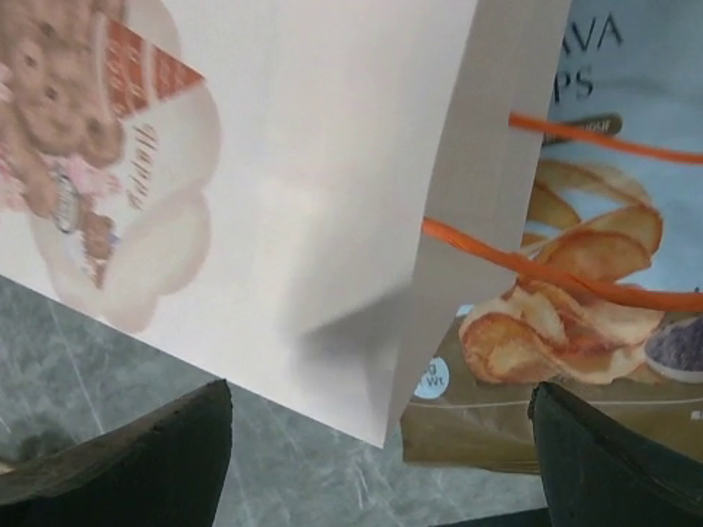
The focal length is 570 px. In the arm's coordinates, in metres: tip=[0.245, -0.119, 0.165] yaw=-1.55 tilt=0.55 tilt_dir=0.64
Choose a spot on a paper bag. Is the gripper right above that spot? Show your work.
Paper bag: pixel (206, 160)
Spot straight below the gripper: (388, 383)
Error right in the picture ≈ -0.061 m
Error up in the picture ≈ 0.053 m
Picture right, in the arm's axes = (cos(yaw), sin(yaw)) = (cos(-1.55), sin(-1.55)) = (0.021, -1.000)
Picture up, in the arm's axes = (-sin(yaw), cos(yaw)) = (1.000, 0.021)
Move = error right × picture right + error up × picture up = -0.061 × (0.021, -1.000) + 0.053 × (1.000, 0.021) = (0.052, 0.062) m
New position = tip + move = (0.245, -0.119) + (0.052, 0.062) = (0.297, -0.057) m
Length of the move = √(0.052² + 0.062²) = 0.081 m
Lined up (within 0.02 m)? 0.081 ≥ 0.02, so no
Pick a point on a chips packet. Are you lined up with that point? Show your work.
Chips packet: pixel (697, 63)
Spot straight below the gripper: (388, 383)
Error right in the picture ≈ 0.071 m
Error up in the picture ≈ 0.078 m
Picture right, in the arm's axes = (cos(yaw), sin(yaw)) = (cos(-1.55), sin(-1.55)) = (0.021, -1.000)
Picture up, in the arm's axes = (-sin(yaw), cos(yaw)) = (1.000, 0.021)
Move = error right × picture right + error up × picture up = 0.071 × (0.021, -1.000) + 0.078 × (1.000, 0.021) = (0.079, -0.069) m
New position = tip + move = (0.245, -0.119) + (0.079, -0.069) = (0.324, -0.188) m
Length of the move = √(0.079² + (-0.069)²) = 0.105 m
Lined up (within 0.02 m)? 0.105 ≥ 0.02, so no
